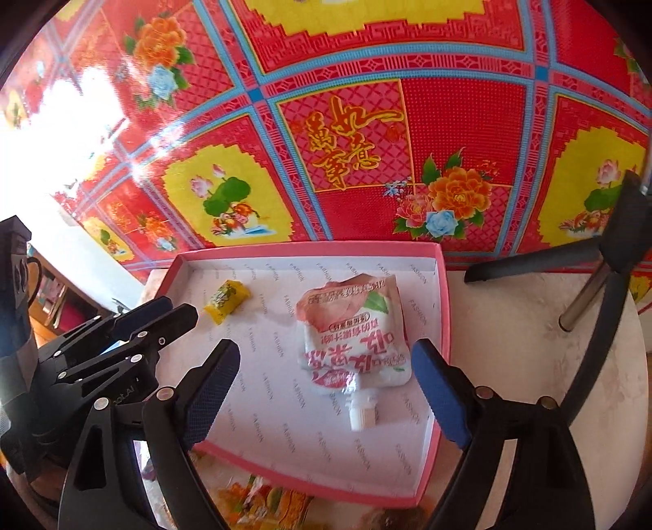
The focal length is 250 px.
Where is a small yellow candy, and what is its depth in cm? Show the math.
Position in the image: (232, 293)
Opposite edges: (217, 290), (234, 309)
Apparent span = √((234 - 217)² + (309 - 290)²) = 25 px
True span ≈ 2.4 cm
Depth = focal length · true span / apparent span = 250 · 2.4 / 25 = 24.0 cm
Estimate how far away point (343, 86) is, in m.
0.10
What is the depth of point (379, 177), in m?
0.14
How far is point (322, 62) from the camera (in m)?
0.09
